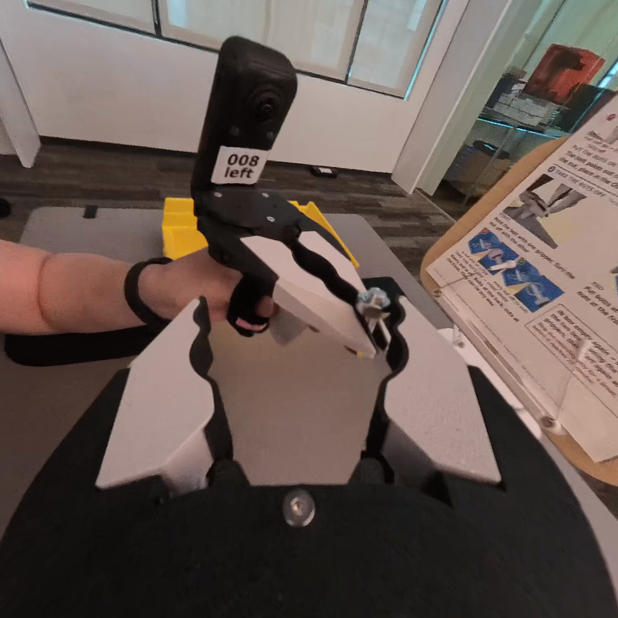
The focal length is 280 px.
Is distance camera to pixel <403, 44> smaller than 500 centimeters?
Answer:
yes
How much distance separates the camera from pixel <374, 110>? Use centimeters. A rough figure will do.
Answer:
281
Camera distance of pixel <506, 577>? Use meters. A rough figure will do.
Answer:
0.04
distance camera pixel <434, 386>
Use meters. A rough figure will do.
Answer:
0.08
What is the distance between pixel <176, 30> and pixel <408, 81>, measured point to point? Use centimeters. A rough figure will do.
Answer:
211
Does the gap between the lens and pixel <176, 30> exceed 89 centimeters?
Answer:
yes
